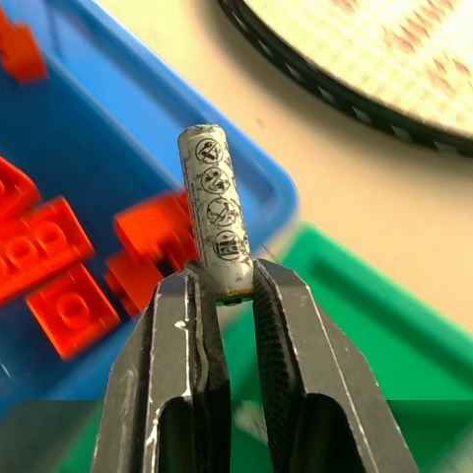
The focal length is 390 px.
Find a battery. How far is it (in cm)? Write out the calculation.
Position in the image: (220, 232)
Opposite edges: (191, 219), (240, 208)
Apparent size = sqrt((240 - 191)^2 + (219 - 208)^2) = 50 px
Physical size ≈ 1.3 cm
Depth = focal length * physical size / apparent size = 390 * 1.3 / 50 = 10.1 cm
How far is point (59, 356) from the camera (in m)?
0.175
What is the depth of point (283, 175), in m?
0.159
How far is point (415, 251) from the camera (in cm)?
21.1
